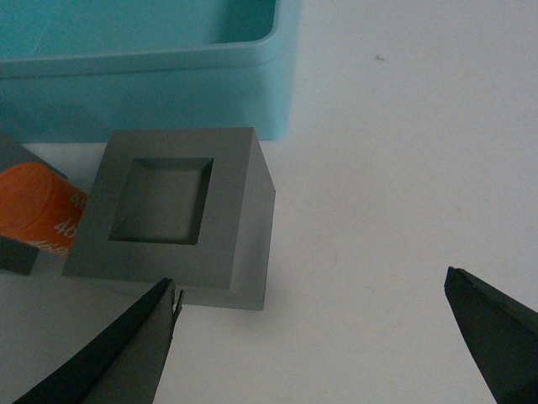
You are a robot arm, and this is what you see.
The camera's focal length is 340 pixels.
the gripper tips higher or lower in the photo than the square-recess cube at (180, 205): lower
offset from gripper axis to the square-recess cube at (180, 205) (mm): 57 to the left; 23 down
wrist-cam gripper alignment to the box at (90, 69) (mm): 122 to the left; 39 up
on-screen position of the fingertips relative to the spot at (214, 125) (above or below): below
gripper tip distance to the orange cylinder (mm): 170
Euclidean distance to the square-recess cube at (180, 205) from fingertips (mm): 104
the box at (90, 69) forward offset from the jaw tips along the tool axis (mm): 150
